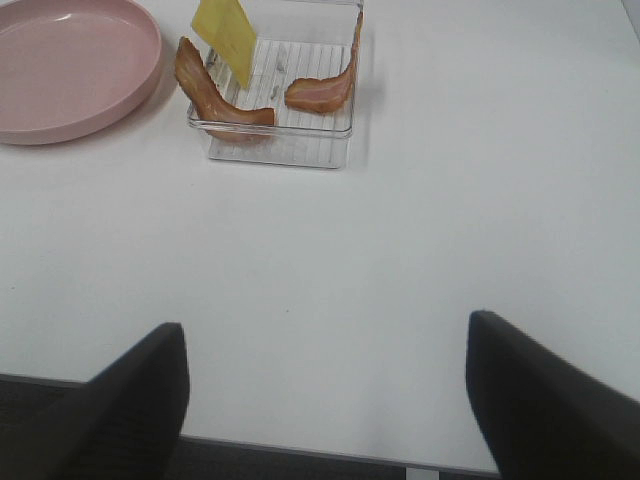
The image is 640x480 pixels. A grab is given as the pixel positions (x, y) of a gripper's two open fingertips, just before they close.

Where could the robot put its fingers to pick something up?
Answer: [[335, 64], [371, 79]]

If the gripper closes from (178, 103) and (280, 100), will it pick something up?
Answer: Yes

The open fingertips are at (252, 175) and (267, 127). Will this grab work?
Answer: Yes

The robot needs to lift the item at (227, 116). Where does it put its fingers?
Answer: [[243, 164], [250, 94]]

